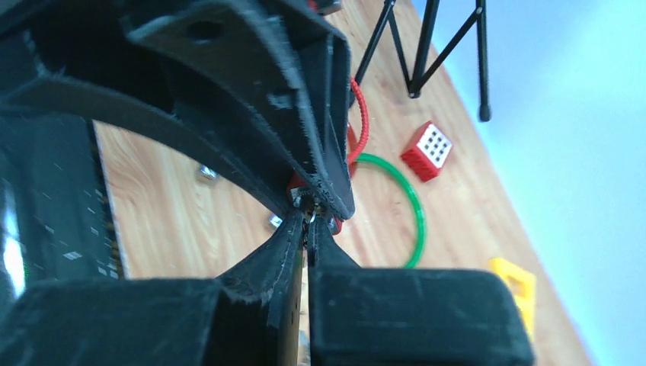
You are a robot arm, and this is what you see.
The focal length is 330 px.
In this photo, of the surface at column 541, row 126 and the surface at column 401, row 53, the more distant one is the surface at column 541, row 126.
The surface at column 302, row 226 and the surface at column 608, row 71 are 69 centimetres apart.
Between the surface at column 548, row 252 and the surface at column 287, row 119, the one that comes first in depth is the surface at column 287, row 119.
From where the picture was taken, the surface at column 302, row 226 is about 13 centimetres away.
